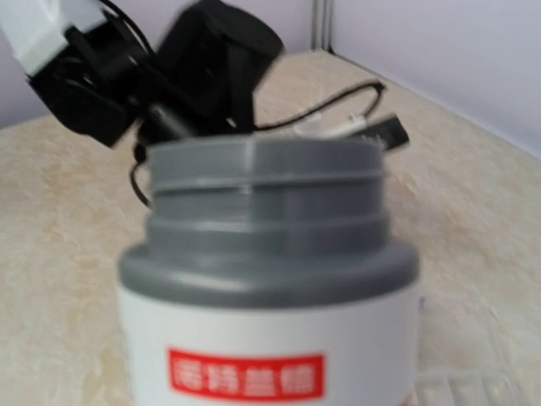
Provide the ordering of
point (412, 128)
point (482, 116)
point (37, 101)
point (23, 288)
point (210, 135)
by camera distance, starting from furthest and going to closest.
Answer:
1. point (37, 101)
2. point (482, 116)
3. point (412, 128)
4. point (23, 288)
5. point (210, 135)

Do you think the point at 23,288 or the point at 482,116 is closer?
the point at 23,288

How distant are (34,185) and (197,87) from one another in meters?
0.343

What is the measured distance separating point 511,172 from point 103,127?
0.484 meters

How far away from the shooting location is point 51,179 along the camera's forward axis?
20.10 inches

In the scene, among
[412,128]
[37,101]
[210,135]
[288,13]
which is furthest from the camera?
[288,13]

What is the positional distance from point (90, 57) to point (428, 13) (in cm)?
59.8

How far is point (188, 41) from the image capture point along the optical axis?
0.257 meters

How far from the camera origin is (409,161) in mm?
528

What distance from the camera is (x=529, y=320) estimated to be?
0.330 meters

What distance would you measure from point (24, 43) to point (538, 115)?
62.4 centimetres

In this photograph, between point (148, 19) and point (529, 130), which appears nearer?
point (529, 130)

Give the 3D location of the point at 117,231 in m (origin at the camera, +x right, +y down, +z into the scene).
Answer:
(-0.153, 0.029, 0.431)

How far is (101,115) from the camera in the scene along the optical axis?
279mm

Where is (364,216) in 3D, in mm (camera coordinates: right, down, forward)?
(15, 2, 63)

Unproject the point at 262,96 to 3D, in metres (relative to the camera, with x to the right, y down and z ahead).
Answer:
(-0.006, -0.173, 0.686)

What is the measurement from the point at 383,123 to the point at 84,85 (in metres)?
0.201

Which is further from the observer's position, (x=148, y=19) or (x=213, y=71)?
(x=148, y=19)

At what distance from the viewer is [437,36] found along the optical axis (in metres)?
0.661

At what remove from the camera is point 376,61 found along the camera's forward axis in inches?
32.03

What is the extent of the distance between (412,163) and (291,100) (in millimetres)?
238

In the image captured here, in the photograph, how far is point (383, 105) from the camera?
65.8cm

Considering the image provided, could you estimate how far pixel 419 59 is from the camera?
0.714 metres
